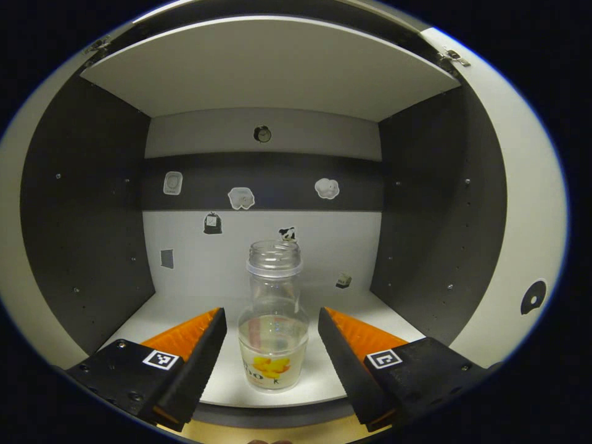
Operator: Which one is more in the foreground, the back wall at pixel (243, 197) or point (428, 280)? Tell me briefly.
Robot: Point (428, 280) sits closer.
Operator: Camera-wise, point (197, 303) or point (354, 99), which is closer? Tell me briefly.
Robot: Closer: point (354, 99)
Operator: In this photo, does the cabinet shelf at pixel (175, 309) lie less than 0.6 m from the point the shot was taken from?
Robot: yes
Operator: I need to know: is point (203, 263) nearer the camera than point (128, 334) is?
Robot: no
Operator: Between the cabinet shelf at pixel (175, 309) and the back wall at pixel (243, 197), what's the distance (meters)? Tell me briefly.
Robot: It comes to 0.28 m.
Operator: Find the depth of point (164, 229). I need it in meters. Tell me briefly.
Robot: Somewhere near 0.32 m.
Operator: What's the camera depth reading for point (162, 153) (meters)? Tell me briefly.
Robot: 0.29 m from the camera.
